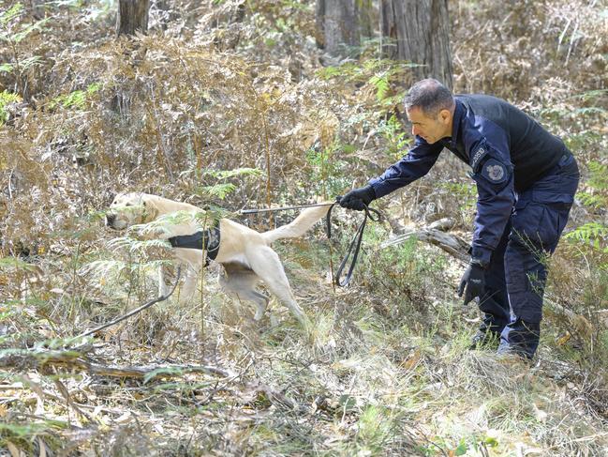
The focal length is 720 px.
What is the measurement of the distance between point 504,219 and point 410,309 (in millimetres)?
1277

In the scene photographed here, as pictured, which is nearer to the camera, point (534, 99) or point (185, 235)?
point (185, 235)

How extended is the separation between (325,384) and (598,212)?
541 cm

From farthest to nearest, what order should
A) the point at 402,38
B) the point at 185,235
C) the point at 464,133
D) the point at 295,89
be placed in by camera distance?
1. the point at 402,38
2. the point at 295,89
3. the point at 185,235
4. the point at 464,133

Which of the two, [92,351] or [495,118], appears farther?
[495,118]

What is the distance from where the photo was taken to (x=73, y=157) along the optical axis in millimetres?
6934

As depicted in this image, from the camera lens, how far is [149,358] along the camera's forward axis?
4.44m

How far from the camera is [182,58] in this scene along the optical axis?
6887 millimetres

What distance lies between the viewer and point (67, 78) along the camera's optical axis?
26.5 ft

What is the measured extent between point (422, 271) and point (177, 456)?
3.41 meters

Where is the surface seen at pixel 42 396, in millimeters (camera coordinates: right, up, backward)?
(-1303, -836, -3609)

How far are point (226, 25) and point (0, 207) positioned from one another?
4603 mm

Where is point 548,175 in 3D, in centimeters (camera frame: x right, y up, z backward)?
(177, 38, -525)

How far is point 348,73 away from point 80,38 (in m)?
3.60

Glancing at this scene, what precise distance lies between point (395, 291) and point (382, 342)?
2.35ft

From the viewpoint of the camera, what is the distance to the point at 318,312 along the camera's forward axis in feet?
18.9

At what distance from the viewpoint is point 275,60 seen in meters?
9.88

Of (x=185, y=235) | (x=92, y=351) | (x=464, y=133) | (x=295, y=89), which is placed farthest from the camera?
(x=295, y=89)

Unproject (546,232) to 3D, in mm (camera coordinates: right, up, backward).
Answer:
(1724, -27, -5145)

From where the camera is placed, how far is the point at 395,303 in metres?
5.88

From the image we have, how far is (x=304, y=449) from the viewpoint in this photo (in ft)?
12.5

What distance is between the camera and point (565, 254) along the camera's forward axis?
633 centimetres
